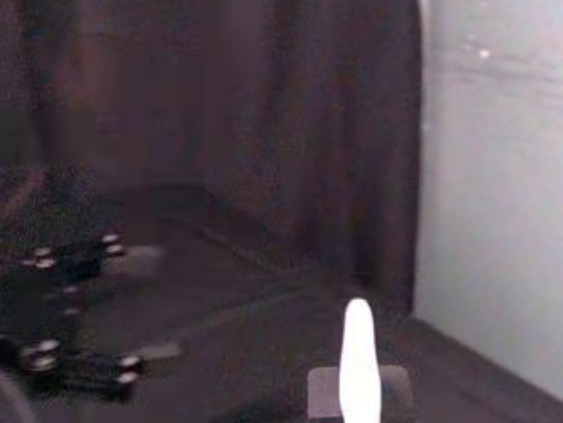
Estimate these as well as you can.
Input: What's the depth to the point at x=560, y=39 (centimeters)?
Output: 72.6 centimeters.
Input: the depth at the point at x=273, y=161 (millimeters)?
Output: The camera is 924 millimeters from the point at x=273, y=161.
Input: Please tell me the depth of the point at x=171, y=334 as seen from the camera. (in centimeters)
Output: Depth: 57.8 centimeters.
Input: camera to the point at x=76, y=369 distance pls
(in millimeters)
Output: 364 millimeters or so.
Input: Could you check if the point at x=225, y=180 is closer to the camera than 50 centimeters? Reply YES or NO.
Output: NO
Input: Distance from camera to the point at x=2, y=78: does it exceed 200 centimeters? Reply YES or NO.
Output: NO
